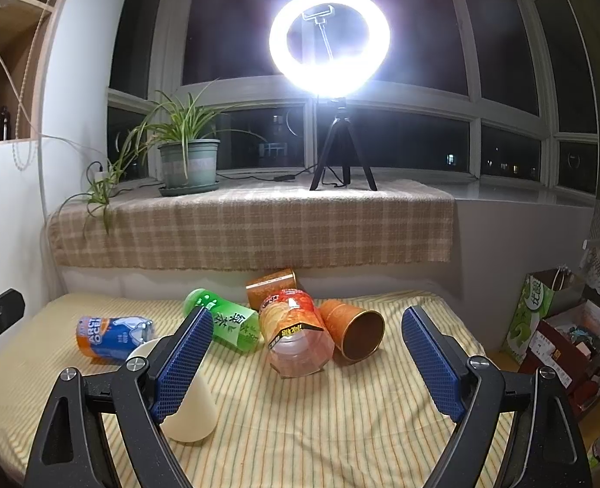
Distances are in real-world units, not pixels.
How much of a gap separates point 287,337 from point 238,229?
231 mm

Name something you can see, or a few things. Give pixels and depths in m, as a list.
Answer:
- red-orange bottle [295,333]: 0.272 m
- cup [191,411]: 0.189 m

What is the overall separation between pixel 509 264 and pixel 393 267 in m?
0.32

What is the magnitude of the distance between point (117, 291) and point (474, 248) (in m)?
0.78

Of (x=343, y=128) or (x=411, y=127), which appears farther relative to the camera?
(x=411, y=127)

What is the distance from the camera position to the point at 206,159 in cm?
52.7

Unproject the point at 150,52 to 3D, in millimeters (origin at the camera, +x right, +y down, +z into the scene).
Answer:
(-710, -883, 854)

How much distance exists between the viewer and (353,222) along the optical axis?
17.46 inches

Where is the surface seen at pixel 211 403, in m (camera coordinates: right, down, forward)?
(-0.090, 0.161, 0.224)

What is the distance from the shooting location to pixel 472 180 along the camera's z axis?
1132 mm

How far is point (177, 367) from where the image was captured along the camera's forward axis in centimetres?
7.7

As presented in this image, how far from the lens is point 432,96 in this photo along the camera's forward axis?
1.03m

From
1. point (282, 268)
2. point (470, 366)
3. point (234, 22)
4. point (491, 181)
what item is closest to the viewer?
point (470, 366)

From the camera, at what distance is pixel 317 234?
449 millimetres

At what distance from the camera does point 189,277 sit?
0.47 meters

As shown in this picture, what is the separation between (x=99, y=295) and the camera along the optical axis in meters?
0.46

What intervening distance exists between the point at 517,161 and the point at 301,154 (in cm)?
128.5

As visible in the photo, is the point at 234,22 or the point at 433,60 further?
the point at 433,60
